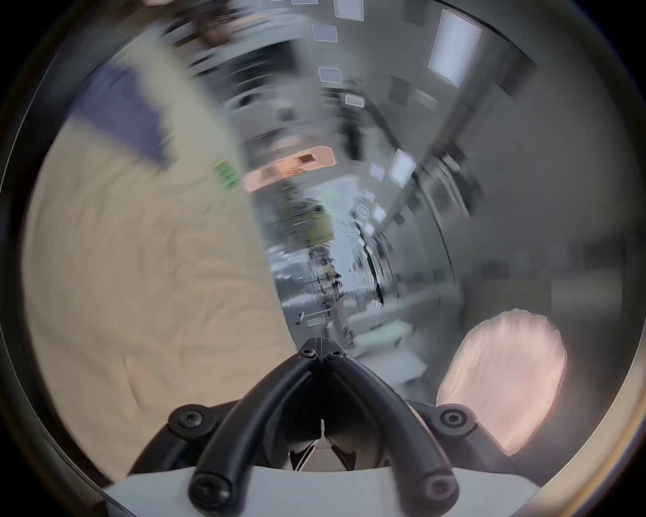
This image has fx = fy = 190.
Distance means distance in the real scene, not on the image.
1. Please give distance of the spot at pixel (231, 209) from the spot at pixel (186, 173).
~29.0 cm
2. How far away from the viewer does the spot at pixel (274, 291) sit?
~108.1 cm
3. Estimate the distance from the camera to the spot at pixel (248, 279).
~76.0 cm
